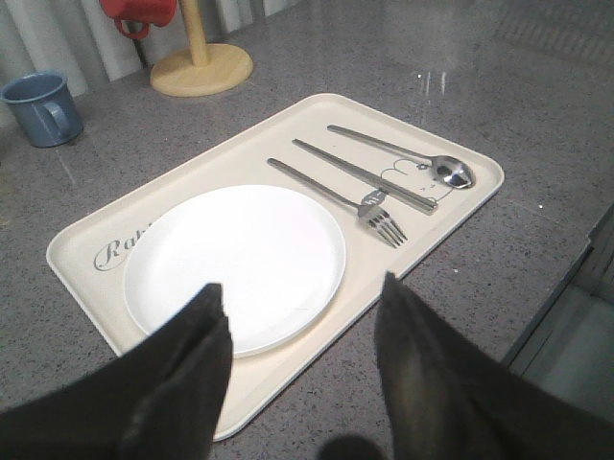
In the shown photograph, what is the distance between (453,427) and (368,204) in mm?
355

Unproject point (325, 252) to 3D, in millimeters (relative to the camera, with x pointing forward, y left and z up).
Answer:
(398, -15, -37)

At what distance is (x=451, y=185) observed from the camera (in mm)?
462

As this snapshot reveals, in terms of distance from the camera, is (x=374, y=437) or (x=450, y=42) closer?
(x=374, y=437)

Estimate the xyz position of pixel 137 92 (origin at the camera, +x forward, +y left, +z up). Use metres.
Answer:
(0.670, 0.241, 0.165)

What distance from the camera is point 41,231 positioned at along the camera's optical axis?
46.5 cm

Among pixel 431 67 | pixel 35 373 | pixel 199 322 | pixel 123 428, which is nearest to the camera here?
pixel 123 428

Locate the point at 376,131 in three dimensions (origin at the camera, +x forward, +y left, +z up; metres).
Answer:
(0.541, -0.079, 0.089)

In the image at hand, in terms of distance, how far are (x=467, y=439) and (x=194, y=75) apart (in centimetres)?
66.7

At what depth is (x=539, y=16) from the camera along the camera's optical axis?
73.8cm

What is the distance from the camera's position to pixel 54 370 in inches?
13.76

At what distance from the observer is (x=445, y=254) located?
1.313 feet

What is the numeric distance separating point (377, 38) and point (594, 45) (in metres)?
0.30

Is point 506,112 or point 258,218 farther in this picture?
point 506,112

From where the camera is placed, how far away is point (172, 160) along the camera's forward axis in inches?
21.19

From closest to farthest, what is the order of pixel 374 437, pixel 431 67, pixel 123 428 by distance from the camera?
pixel 123 428
pixel 374 437
pixel 431 67

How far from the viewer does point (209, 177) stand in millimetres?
503

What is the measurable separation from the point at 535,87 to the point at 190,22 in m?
0.46

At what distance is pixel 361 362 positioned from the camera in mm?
333

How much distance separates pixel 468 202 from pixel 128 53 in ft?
1.79

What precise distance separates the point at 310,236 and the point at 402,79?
1.043 ft

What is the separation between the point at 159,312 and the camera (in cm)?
37.0

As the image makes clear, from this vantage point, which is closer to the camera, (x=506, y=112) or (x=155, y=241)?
(x=155, y=241)
